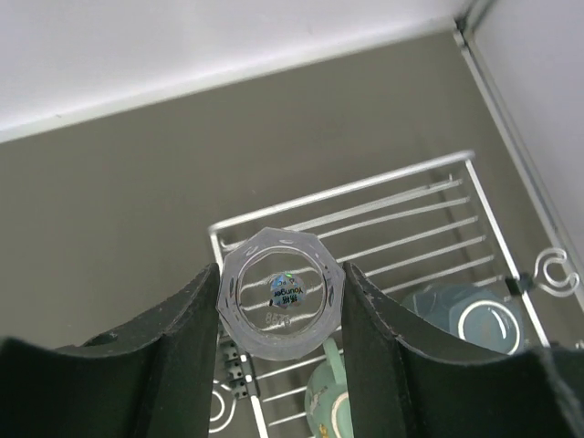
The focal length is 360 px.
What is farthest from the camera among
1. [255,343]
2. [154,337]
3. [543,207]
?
[543,207]

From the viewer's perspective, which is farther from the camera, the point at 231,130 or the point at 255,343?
the point at 231,130

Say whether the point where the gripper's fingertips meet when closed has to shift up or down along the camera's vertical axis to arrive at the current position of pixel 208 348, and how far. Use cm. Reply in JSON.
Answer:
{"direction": "down", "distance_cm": 1.8}

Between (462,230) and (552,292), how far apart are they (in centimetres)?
12.7

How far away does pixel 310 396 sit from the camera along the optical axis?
1.160ft

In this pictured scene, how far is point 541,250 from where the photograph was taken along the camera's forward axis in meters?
0.447

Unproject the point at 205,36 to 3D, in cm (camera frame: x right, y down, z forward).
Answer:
(-11.1, -23.8, 45.6)

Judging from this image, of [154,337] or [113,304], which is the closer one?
[154,337]

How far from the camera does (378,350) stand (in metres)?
0.080

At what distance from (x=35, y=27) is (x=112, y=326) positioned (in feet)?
1.125

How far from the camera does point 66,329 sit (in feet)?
1.401

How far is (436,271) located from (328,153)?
204mm

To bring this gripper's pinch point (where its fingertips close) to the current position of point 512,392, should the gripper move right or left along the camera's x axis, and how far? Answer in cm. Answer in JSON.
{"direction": "right", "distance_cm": 2.8}

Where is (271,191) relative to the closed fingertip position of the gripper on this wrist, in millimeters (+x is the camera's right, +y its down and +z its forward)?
(-23, -60, 318)

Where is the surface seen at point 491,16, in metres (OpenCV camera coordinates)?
(0.290, -0.298, 0.513)

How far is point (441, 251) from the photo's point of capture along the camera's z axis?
1.458ft

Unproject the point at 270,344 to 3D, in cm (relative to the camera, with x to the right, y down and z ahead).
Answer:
(-0.8, 4.5, 13.1)

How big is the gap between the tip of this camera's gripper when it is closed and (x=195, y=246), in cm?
32.4

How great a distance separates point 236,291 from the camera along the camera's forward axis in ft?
0.460

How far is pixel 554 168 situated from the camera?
0.475 m

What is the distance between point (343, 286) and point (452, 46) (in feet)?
1.749

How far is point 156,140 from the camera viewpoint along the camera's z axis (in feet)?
1.601

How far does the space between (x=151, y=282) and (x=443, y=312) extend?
33.2cm

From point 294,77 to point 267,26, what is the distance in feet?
0.244

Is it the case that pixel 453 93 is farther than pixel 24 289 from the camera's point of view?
Yes

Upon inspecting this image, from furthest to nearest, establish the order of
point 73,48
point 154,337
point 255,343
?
point 73,48
point 255,343
point 154,337

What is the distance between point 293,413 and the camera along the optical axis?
15.91 inches
